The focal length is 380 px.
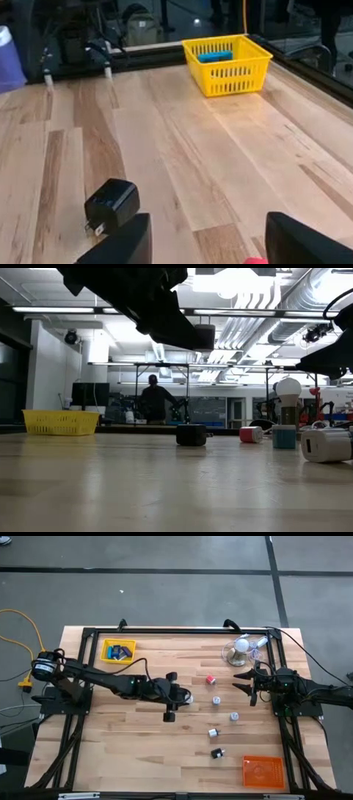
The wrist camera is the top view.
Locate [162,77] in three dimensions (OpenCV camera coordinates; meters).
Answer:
(-0.026, -0.103, 0.726)

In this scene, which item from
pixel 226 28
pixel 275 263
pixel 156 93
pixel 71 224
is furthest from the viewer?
pixel 226 28

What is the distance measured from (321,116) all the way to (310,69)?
186mm

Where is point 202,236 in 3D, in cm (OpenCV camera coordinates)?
(2.2, 8.8, 31.1)

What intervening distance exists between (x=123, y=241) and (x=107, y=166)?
35.5 cm

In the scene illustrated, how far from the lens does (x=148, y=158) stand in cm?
44.2

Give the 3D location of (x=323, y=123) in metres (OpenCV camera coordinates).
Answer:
(0.193, -0.010, 0.495)

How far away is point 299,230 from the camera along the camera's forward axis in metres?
0.089

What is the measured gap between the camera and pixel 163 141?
0.481 m

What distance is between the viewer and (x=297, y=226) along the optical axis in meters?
0.092

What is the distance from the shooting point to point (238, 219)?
32.8cm

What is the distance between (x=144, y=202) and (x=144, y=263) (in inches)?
10.97

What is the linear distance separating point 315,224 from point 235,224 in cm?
6.7

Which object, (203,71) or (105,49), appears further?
(105,49)

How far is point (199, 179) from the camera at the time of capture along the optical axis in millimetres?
392

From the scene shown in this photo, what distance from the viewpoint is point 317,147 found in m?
0.437

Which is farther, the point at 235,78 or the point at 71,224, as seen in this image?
the point at 235,78

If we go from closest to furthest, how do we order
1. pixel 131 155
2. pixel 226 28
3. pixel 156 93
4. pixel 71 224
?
pixel 71 224 → pixel 131 155 → pixel 156 93 → pixel 226 28

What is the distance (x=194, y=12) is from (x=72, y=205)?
414.0 centimetres

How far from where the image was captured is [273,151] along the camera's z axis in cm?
43.6

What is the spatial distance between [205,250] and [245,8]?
3137 mm

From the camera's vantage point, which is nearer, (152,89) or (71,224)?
(71,224)

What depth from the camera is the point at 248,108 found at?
22.00 inches
